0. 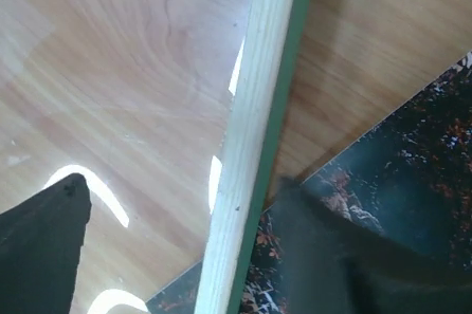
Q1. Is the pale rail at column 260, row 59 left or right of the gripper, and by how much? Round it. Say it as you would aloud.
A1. Three centimetres right

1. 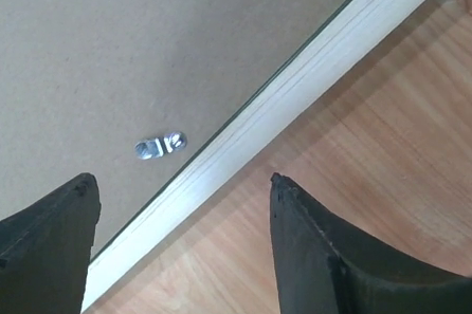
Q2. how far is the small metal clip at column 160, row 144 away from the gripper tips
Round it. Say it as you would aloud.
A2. Five centimetres

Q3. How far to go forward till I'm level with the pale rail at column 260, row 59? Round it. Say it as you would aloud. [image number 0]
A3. Five centimetres

